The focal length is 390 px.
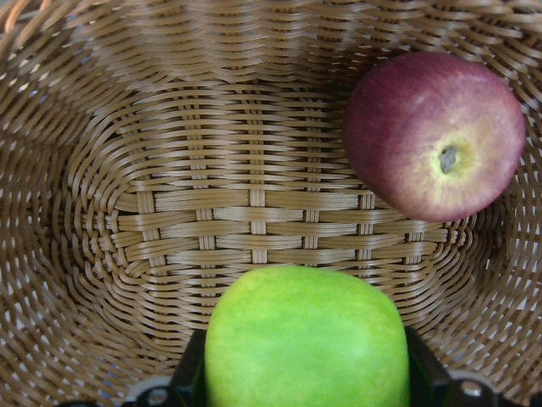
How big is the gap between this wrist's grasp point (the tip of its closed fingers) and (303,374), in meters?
0.038

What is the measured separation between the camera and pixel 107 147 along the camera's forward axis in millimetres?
214

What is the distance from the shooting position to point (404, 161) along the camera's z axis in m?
0.167

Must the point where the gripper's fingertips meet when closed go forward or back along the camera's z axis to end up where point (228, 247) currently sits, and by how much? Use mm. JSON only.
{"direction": "forward", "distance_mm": 74}

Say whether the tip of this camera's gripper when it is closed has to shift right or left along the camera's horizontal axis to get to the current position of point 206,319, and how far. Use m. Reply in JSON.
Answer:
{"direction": "left", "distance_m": 0.052}

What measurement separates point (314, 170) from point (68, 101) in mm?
135

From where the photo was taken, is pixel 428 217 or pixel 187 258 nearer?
pixel 428 217

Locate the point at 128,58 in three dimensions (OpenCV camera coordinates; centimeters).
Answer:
(-7.0, -7.0, 19.0)

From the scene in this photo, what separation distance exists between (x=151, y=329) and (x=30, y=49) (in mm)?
159

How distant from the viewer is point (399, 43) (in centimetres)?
20.2

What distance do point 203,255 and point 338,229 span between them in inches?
3.23

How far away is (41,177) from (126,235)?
2.06 inches

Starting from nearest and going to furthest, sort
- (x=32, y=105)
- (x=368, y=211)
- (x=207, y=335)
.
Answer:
(x=207, y=335), (x=32, y=105), (x=368, y=211)

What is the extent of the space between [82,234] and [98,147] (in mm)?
49

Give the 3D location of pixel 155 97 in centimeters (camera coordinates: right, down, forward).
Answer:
(-6.4, -5.8, 21.4)

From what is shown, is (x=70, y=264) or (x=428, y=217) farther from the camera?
(x=70, y=264)

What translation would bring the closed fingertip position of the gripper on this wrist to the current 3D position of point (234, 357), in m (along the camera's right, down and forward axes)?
(-0.024, -0.008, -0.032)

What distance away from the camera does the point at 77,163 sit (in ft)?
0.700

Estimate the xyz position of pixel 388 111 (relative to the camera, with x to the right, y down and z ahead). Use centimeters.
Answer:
(4.9, -3.9, 16.9)

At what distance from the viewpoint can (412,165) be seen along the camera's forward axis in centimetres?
16.7

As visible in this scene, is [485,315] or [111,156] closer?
[111,156]

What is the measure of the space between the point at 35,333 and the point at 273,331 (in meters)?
0.143

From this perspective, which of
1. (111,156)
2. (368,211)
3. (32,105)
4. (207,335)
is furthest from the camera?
(368,211)

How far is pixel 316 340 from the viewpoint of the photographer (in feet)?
0.415

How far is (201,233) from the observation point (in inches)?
9.00

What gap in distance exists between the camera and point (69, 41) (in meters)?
0.166

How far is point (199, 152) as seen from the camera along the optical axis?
221 millimetres
